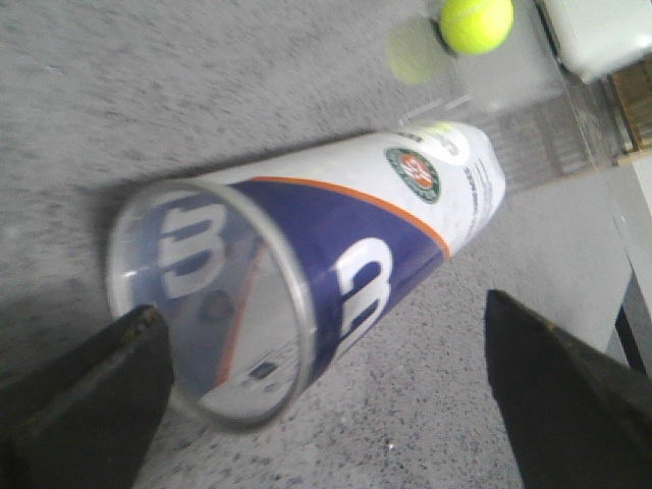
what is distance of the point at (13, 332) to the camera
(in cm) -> About 14.0 centimeters.
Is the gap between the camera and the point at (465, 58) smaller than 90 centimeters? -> Yes.
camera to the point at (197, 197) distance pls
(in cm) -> About 18.4 centimeters.
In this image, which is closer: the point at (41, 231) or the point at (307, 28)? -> The point at (41, 231).
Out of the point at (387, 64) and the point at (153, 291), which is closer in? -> The point at (153, 291).
